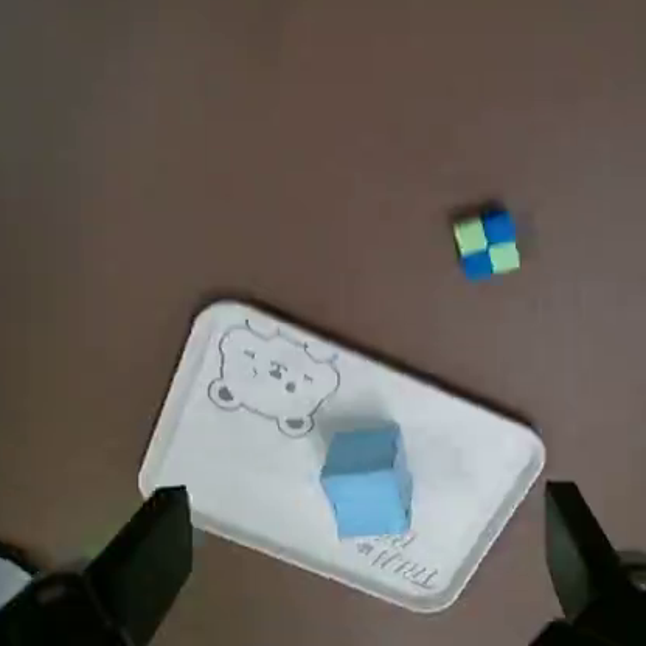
On which side, left or right, of the fingers is the white tray near (x=239, y=435)? left
Quick one: is the block near (x=367, y=483) leftward of the tool tip? Write 1 for yes and 0 for no. 1
What's the approach distance from the fingertips to the white tray near (x=239, y=435) (inches)? A rough figure will do. Just the number. 13
